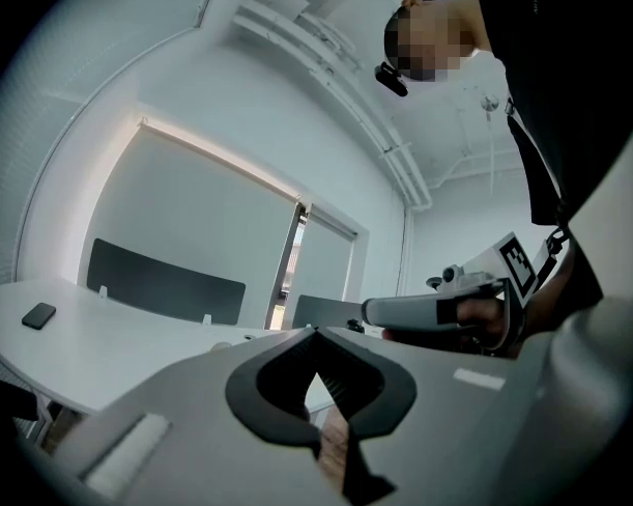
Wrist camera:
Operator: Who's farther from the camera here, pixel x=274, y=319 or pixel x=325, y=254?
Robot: pixel x=325, y=254
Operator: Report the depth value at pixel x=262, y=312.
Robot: 1.02 m
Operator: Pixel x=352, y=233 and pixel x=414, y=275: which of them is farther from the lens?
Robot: pixel x=414, y=275
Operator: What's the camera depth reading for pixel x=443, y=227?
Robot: 2.27 m
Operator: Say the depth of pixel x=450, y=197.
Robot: 2.29 m
